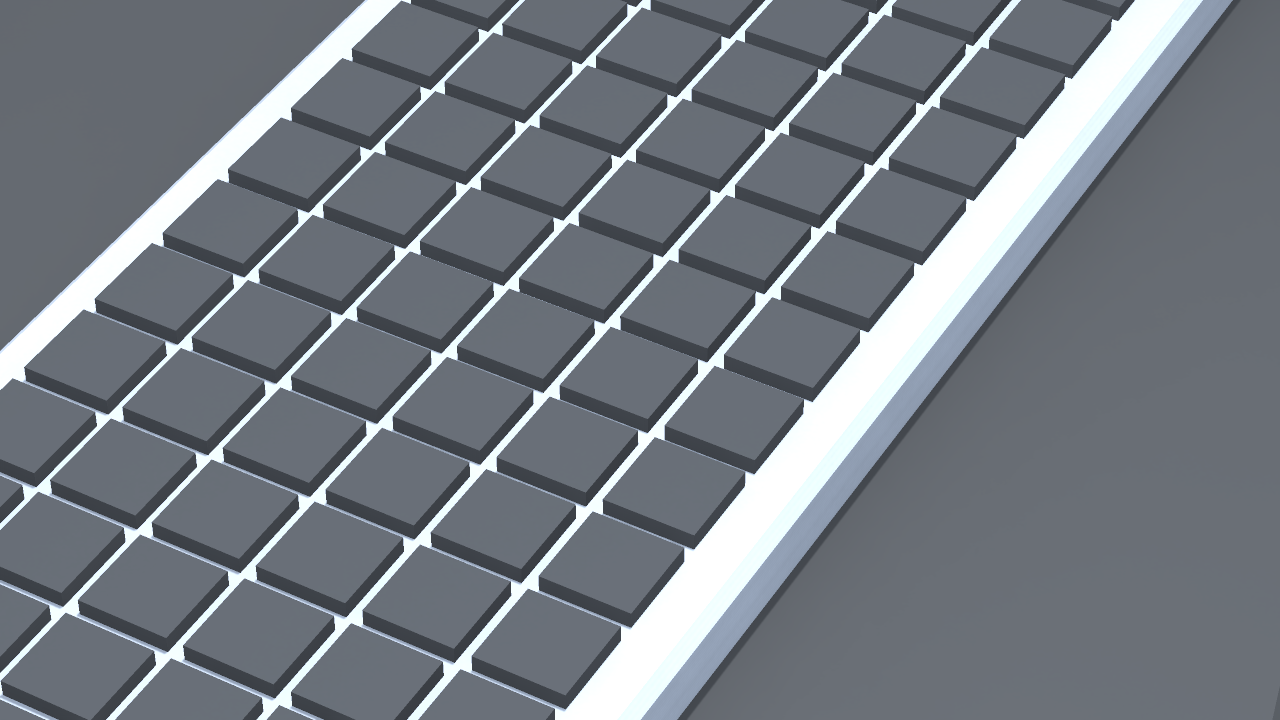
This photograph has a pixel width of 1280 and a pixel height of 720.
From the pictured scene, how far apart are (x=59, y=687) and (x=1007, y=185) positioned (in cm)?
18.7

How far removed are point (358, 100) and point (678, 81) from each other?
0.055 metres

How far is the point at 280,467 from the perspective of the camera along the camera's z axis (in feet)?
2.012

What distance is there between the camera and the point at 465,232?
655mm

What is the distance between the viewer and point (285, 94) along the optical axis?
68.7cm

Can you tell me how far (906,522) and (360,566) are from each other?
0.089m

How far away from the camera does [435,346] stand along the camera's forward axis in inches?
25.07

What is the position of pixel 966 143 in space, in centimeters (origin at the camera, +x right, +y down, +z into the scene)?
(5.5, -3.6, 67.1)

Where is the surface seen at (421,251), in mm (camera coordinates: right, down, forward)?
(-36, -18, 655)

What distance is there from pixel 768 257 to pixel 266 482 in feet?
0.309

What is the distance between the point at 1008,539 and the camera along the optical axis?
2.048 feet

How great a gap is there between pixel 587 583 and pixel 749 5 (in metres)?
0.146

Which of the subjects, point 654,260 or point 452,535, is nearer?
point 452,535

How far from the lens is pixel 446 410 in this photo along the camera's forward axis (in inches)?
24.51

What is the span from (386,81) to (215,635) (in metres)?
0.134

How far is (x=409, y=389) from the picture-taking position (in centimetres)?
63.1

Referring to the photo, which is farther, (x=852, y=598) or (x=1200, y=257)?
(x=1200, y=257)

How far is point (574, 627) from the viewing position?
58.7 cm

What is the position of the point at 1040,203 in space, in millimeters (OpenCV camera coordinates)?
(67, -26, 666)

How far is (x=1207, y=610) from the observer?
0.612m
